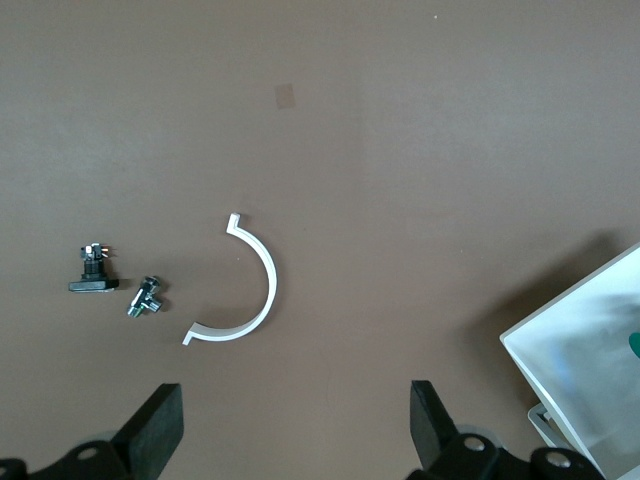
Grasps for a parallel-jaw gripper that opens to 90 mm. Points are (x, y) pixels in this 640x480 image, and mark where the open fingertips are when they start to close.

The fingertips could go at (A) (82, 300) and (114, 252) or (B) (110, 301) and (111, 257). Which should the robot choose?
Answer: B

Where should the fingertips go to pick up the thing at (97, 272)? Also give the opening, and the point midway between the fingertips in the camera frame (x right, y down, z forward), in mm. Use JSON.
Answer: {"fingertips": [[70, 270], [126, 279]], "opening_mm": 77, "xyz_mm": [-306, 42, 524]}

